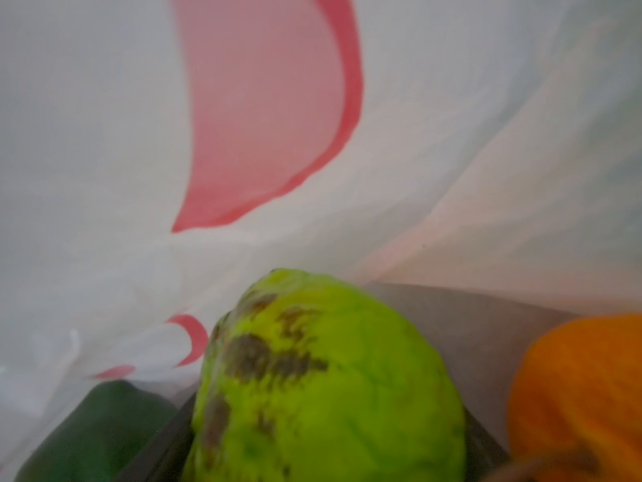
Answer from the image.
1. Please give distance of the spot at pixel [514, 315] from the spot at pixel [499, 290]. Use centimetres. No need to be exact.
1 cm.
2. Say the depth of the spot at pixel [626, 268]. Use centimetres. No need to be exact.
9 cm.
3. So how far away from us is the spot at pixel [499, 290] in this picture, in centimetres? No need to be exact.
10 cm.
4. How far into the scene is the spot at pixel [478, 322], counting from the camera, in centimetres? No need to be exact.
10 cm.
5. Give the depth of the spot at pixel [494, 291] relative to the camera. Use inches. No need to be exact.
4 in.
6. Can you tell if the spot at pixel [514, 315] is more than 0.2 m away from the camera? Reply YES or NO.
NO.
